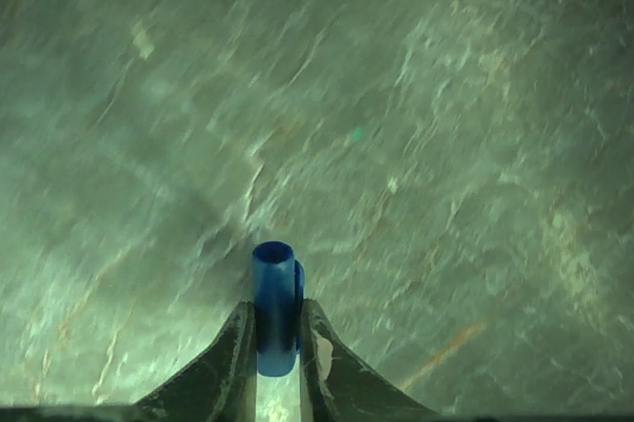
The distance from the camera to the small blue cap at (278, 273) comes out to 5 inches.
